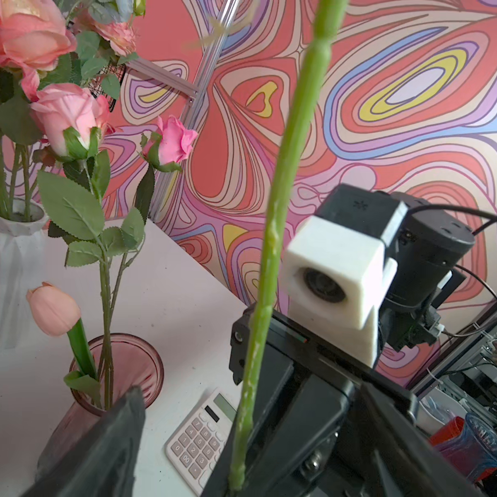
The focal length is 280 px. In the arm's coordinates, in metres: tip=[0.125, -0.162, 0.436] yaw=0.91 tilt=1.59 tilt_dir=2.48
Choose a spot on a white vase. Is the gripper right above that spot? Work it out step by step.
White vase: pixel (11, 242)
Going straight down, the gripper lands: below the image
Offset right in the image ≈ -0.246 m
Offset up in the image ≈ 0.285 m
Image right, in the arm's axes = (cos(yaw), sin(yaw)) = (cos(0.91), sin(0.91)) = (0.614, 0.790)
Image up, in the arm's axes = (-sin(yaw), cos(yaw)) = (-0.790, 0.614)
Move = offset right × image right + offset up × image up = -0.246 × (0.614, 0.790) + 0.285 × (-0.790, 0.614) = (-0.376, -0.019) m
New position = tip + move = (0.125, -0.162) + (-0.376, -0.019) = (-0.251, -0.181) m
Length of the move = √((-0.376)² + (-0.019)²) = 0.376 m
Lined up (within 0.02 m)? 0.376 ≥ 0.02, so no
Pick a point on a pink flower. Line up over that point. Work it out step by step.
Pink flower: pixel (22, 35)
Going straight down, the gripper lands: below the image
Offset right in the image ≈ -0.220 m
Offset up in the image ≈ 0.209 m
Image right, in the arm's axes = (cos(yaw), sin(yaw)) = (cos(0.91), sin(0.91)) = (0.614, 0.790)
Image up, in the arm's axes = (-sin(yaw), cos(yaw)) = (-0.790, 0.614)
Move = offset right × image right + offset up × image up = -0.220 × (0.614, 0.790) + 0.209 × (-0.790, 0.614) = (-0.300, -0.045) m
New position = tip + move = (0.125, -0.162) + (-0.300, -0.045) = (-0.175, -0.207) m
Length of the move = √((-0.300)² + (-0.045)²) = 0.303 m
Lined up before the move (within 0.02 m)? 0.303 ≥ 0.02, so no
